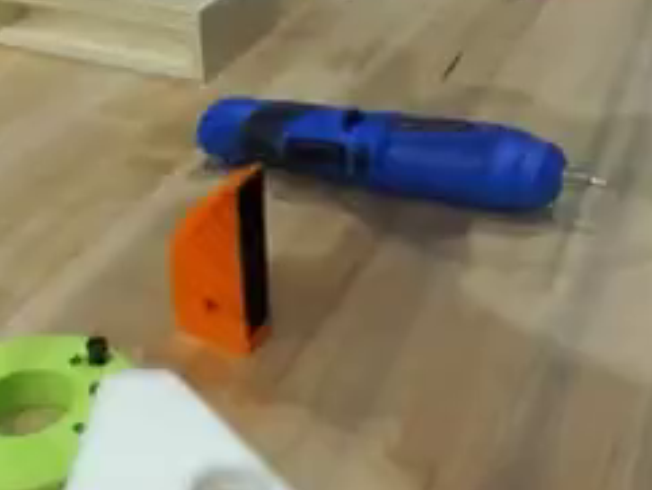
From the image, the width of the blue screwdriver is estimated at 0.043 meters.
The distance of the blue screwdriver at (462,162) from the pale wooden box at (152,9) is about 0.277 meters.
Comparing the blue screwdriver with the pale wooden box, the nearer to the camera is the blue screwdriver.
